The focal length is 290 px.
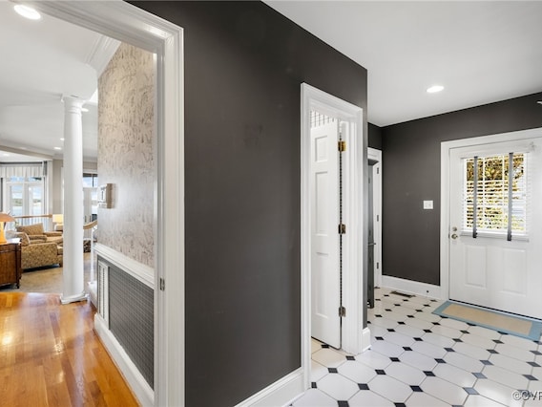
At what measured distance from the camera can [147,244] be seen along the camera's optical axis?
1.91 meters

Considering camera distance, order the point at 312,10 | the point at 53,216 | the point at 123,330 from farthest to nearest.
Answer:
1. the point at 53,216
2. the point at 123,330
3. the point at 312,10

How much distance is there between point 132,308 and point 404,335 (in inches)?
103

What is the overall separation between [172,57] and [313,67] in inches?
45.9

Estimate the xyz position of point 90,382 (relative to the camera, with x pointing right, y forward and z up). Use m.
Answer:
(-1.36, 2.13, -1.35)

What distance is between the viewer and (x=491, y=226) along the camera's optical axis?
12.1 feet

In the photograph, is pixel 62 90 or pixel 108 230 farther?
pixel 62 90

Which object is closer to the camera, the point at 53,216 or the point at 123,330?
the point at 123,330

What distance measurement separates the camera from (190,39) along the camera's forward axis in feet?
4.86

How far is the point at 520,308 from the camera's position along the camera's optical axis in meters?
3.49

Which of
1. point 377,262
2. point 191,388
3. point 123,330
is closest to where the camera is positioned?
point 191,388

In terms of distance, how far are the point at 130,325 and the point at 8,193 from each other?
10173 millimetres

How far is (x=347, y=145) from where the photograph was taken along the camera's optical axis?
260 cm

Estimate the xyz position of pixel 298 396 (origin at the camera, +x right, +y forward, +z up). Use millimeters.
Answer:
(190, 2025, -1356)

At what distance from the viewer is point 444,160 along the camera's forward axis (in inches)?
159

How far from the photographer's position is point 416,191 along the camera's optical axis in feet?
14.2

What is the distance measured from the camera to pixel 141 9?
4.35 feet

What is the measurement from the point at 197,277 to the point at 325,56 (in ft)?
6.33

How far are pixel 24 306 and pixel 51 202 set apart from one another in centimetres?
651

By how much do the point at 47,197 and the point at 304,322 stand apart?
10.1 metres

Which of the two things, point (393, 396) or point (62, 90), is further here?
point (62, 90)

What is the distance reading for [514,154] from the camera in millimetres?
3525

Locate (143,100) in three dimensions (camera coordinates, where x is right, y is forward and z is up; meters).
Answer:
(-0.89, 1.99, 0.72)
